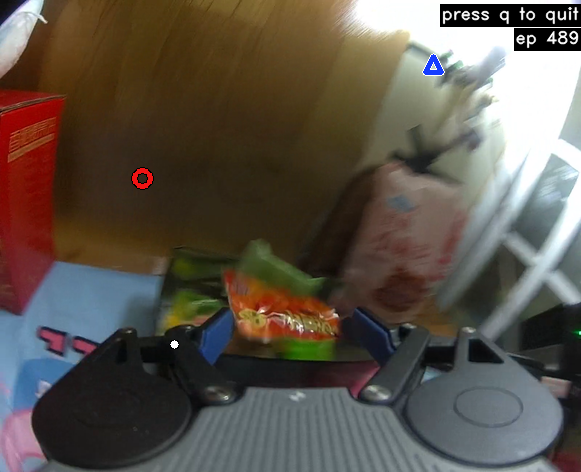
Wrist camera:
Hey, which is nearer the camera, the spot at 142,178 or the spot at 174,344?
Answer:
The spot at 174,344 sits closer.
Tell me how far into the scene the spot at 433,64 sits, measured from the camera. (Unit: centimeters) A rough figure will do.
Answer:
Around 30 centimeters.
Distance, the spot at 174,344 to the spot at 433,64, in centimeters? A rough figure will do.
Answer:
That's roughly 46 centimeters.
